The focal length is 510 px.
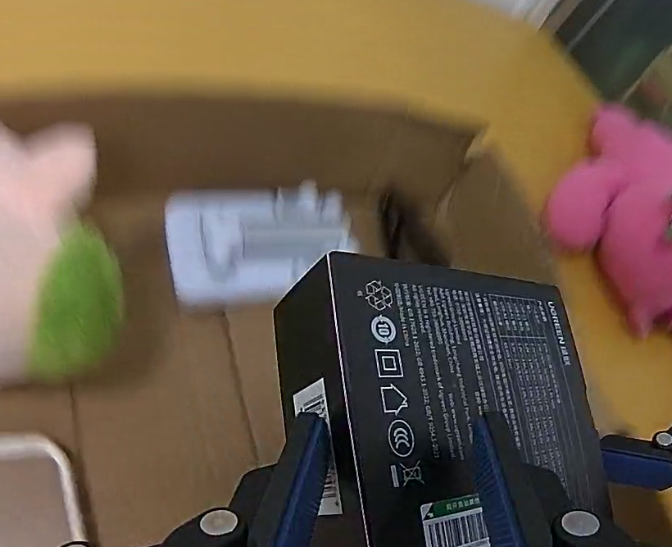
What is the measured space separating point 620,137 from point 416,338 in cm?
52.1

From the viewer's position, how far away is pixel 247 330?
0.885 feet

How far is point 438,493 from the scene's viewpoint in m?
0.112

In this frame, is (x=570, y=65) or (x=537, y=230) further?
(x=570, y=65)

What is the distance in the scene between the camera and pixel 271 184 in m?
0.316

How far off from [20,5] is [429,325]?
0.469 metres

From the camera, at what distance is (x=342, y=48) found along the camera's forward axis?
48.1 cm

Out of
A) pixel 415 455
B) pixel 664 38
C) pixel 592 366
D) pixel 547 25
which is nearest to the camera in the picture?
pixel 415 455

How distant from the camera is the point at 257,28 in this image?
17.55 inches

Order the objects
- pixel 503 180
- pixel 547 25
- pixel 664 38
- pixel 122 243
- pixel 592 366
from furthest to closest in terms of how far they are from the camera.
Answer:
pixel 547 25, pixel 664 38, pixel 592 366, pixel 503 180, pixel 122 243

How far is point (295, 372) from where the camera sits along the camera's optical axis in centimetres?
13.6

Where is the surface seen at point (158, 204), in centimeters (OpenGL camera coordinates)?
(-10.8, 4.2, -29.1)

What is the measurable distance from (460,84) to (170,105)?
0.392 meters

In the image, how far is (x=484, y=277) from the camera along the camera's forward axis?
0.155 meters

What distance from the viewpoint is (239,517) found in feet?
0.262

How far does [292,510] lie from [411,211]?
268 millimetres

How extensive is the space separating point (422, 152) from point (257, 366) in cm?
18.0

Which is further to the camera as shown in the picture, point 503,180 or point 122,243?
point 503,180

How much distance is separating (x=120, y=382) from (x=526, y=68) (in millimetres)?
674

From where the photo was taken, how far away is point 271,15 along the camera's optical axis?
18.47 inches

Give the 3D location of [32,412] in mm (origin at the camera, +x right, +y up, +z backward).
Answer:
(-145, -62, -200)

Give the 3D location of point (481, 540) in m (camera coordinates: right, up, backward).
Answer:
(0.035, -0.067, -0.110)

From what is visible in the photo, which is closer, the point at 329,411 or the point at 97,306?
the point at 329,411
